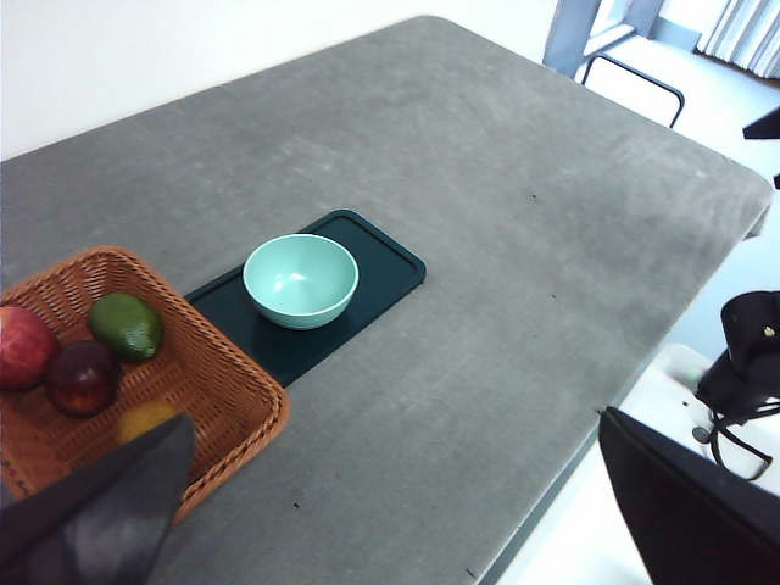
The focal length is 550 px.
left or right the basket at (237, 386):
left
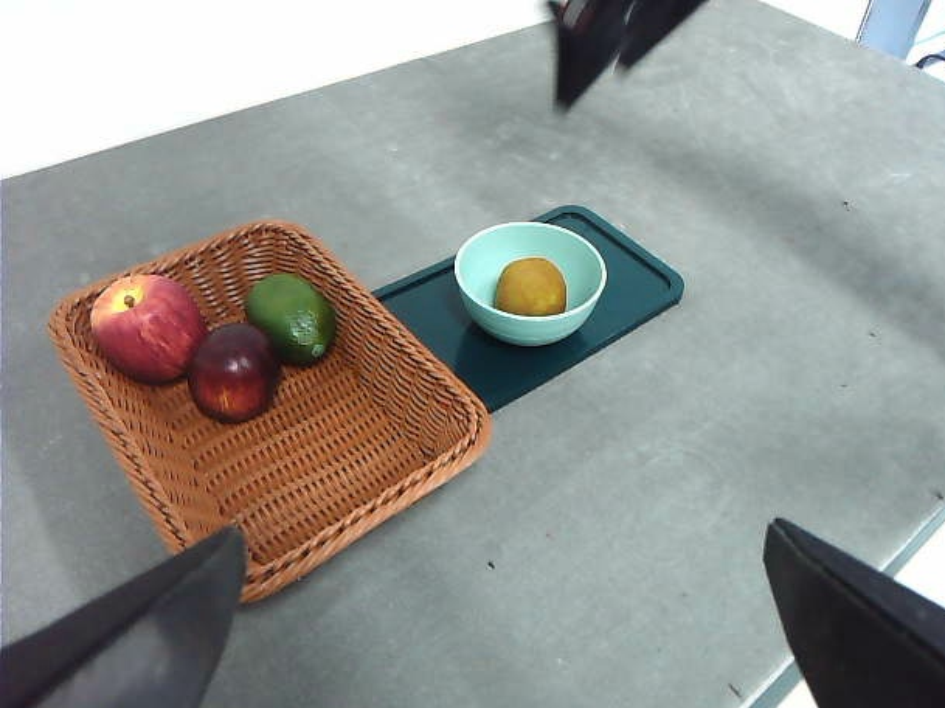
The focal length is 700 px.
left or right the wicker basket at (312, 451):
left
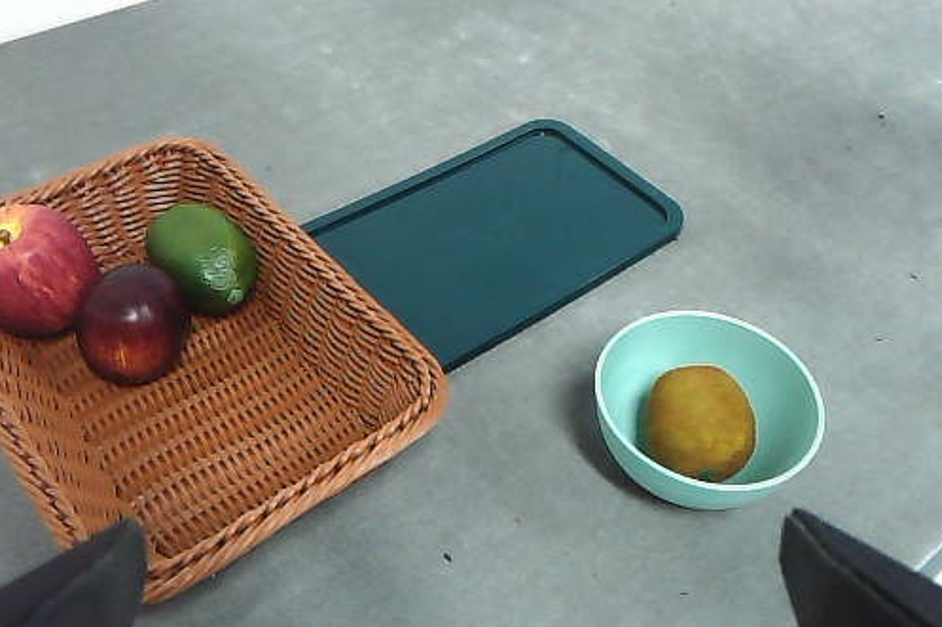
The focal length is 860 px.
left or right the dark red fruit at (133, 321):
left
